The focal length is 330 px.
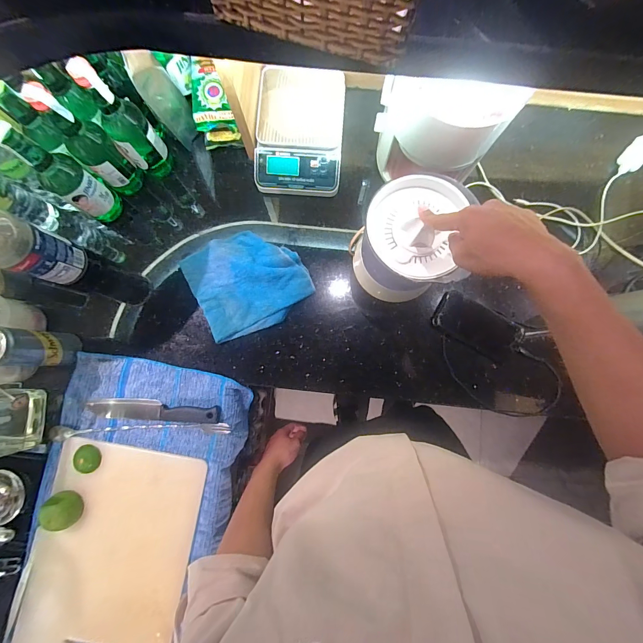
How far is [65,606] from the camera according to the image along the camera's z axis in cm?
54.0

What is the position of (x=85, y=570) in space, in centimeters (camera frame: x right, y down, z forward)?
(-39.8, 42.0, 55.0)

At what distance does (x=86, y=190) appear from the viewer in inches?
20.56

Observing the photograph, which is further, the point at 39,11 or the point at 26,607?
the point at 26,607

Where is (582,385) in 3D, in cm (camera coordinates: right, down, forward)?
(25.0, 6.2, 31.1)

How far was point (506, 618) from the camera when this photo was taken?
189 mm

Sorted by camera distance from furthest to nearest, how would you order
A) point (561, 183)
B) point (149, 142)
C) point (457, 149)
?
point (561, 183), point (149, 142), point (457, 149)

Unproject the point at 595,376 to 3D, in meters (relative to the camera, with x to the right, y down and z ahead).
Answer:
(0.251, 0.051, 0.298)

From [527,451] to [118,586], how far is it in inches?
57.82

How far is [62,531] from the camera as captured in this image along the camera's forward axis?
0.535 meters

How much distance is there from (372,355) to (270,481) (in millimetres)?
279

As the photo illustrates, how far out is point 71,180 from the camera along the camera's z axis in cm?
51.8

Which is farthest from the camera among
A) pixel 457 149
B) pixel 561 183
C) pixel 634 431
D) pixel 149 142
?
pixel 561 183

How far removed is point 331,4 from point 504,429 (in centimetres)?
149.4

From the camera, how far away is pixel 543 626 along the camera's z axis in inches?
7.05

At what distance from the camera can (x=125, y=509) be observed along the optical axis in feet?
1.850

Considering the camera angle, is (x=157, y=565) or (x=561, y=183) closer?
(x=157, y=565)

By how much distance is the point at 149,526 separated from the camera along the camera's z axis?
0.566 m

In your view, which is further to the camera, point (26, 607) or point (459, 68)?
point (26, 607)

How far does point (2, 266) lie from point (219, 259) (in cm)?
29.1

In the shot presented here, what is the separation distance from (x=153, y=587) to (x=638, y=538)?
677mm

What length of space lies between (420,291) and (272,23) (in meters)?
0.431

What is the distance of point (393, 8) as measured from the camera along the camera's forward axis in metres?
0.244
